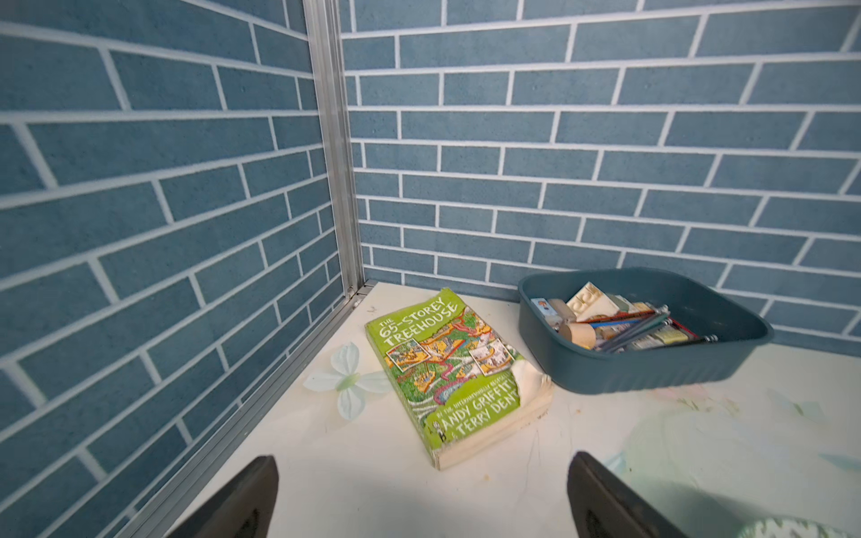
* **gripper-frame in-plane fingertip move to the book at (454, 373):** Right 3.5 centimeters and down 12.9 centimeters.
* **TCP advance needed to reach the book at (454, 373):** 18.1 centimeters.
